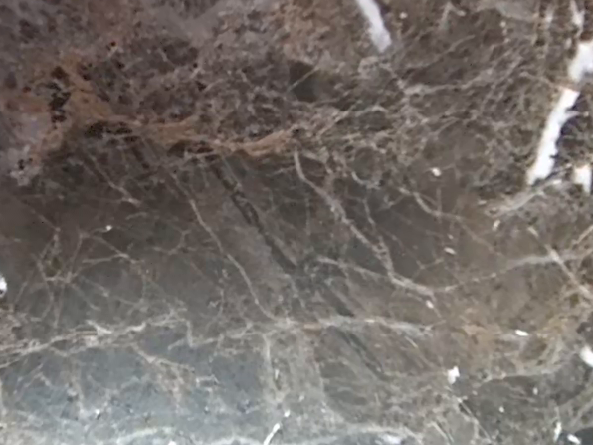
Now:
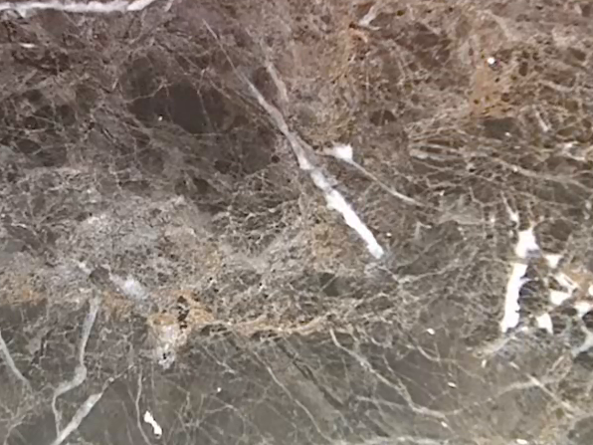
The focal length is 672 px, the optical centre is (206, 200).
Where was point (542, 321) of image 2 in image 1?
[581, 174]
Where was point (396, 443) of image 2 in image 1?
[362, 326]
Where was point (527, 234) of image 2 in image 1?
[589, 47]
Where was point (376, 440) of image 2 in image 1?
[335, 320]
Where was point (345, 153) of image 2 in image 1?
out of view
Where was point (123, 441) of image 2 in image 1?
out of view
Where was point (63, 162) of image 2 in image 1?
out of view
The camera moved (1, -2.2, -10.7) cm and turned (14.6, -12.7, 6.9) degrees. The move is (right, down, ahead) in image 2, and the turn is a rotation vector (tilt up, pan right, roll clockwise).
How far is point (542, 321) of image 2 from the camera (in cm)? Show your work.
Match in image 1: (581, 174)
Lens distortion: small, but non-square pixels can throw off triangulation
Depth by eye: about 26.1 cm
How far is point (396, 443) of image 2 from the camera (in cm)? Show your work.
Match in image 1: (362, 326)
Lens distortion: small, but non-square pixels can throw off triangulation
Depth by eye: about 25.5 cm
